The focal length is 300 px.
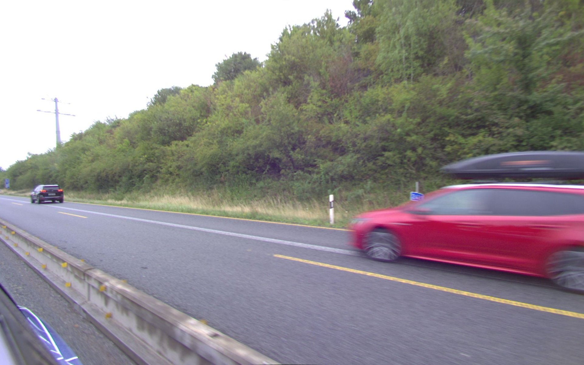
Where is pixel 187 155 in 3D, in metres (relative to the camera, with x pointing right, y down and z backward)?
(-7.46, -1.86, -22.66)

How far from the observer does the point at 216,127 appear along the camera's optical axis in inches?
829

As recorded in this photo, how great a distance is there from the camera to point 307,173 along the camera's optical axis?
15.8 metres

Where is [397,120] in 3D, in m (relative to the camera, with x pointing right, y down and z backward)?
(4.45, -2.39, -12.25)

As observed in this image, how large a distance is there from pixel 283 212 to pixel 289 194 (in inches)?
111

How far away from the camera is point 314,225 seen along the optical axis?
1063 cm

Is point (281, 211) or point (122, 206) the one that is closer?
point (281, 211)

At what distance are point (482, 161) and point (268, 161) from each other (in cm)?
1065

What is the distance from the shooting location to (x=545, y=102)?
9.51m

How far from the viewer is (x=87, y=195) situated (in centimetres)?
3607

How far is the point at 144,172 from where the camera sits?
28284 millimetres

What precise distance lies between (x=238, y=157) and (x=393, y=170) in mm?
9494

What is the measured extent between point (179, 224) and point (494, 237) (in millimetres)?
10021

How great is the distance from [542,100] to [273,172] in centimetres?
1217

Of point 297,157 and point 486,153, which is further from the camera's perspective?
point 297,157

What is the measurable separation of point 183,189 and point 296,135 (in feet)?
37.1

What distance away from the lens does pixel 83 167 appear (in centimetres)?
3997

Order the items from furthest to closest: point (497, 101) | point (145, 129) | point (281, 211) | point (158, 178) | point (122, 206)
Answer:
point (145, 129) → point (158, 178) → point (122, 206) → point (281, 211) → point (497, 101)

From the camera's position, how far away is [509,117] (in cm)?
1015

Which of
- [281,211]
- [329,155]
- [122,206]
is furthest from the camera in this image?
[122,206]

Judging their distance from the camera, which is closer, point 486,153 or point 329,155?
point 486,153

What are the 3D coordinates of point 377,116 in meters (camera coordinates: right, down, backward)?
(4.49, -3.17, -15.19)

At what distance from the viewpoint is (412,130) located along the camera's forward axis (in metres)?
12.6
